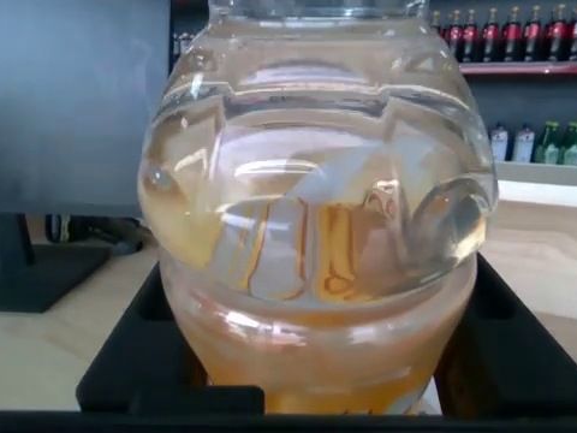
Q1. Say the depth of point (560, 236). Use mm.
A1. 478 mm.

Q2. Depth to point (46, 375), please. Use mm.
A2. Roughly 391 mm from the viewpoint.

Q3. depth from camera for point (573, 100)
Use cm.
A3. About 169.4 cm.

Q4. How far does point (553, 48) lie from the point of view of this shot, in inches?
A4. Its depth is about 59.3 in.

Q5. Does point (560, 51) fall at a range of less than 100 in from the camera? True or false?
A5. True.

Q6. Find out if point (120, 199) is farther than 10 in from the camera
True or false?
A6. True.

